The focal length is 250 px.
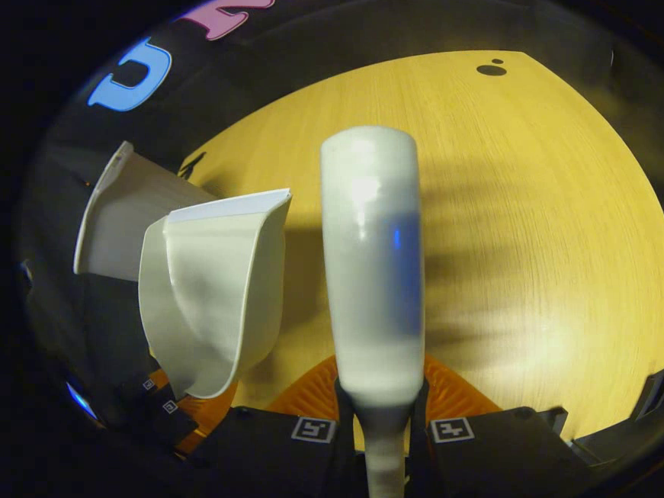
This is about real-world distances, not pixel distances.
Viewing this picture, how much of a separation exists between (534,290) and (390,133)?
18.3 centimetres

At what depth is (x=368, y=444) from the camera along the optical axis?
3.48 inches

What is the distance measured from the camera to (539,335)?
0.13m

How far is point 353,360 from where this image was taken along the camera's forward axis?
0.09 meters

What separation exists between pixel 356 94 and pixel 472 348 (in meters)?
0.43

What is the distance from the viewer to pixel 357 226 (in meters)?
0.08

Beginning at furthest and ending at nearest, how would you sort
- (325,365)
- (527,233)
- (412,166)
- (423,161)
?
(423,161) → (527,233) → (325,365) → (412,166)

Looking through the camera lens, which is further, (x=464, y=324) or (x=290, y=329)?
(x=290, y=329)

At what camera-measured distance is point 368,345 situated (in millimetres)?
81

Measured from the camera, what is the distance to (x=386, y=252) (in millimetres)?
78

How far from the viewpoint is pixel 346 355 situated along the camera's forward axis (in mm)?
87

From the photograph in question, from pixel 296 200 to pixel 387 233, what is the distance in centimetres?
25.3

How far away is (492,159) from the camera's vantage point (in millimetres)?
194

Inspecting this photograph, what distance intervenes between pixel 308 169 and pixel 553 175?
300 millimetres

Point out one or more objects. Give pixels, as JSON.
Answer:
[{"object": "bin", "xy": [117, 217]}, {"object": "dustpan", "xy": [216, 293]}]

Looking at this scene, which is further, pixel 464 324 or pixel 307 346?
pixel 307 346

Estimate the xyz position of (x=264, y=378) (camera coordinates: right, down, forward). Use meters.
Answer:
(-0.095, 0.182, 0.261)

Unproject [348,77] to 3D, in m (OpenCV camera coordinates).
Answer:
(0.009, -0.385, 0.369)
